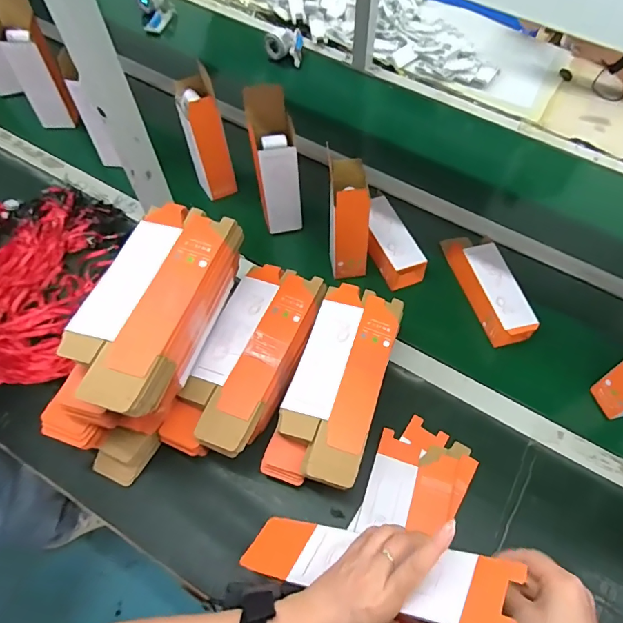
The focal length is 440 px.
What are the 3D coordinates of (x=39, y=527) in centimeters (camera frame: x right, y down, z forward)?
(-62.8, 51.0, 110.2)

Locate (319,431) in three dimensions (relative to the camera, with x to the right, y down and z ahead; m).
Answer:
(0.014, 0.152, 0.557)

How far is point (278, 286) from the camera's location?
67.8 centimetres

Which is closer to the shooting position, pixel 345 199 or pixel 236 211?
pixel 345 199

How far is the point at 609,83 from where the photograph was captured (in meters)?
1.12

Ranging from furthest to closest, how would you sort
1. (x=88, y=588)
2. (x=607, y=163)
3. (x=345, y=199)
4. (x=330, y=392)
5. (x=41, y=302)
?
(x=88, y=588) > (x=607, y=163) > (x=41, y=302) > (x=345, y=199) > (x=330, y=392)

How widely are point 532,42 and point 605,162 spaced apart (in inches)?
19.72

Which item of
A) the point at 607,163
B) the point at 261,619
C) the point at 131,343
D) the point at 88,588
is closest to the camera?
the point at 261,619

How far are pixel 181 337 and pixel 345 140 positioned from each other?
1043 mm

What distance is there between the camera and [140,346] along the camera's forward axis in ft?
1.68

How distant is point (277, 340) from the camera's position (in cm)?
63.1

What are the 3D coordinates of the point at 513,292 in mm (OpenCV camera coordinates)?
(346, -33, 719)

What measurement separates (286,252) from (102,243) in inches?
13.08

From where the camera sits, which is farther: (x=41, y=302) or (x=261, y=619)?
(x=41, y=302)

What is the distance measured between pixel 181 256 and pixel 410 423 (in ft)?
1.29

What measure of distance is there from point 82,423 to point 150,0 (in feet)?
4.17

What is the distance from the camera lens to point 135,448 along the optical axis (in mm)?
603

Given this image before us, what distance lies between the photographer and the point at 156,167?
77.4cm

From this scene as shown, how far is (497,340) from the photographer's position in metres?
0.71

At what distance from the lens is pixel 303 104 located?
130.1 cm

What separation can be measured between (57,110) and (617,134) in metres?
1.29

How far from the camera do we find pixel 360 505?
58.6cm

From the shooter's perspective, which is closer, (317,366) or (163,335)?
(163,335)
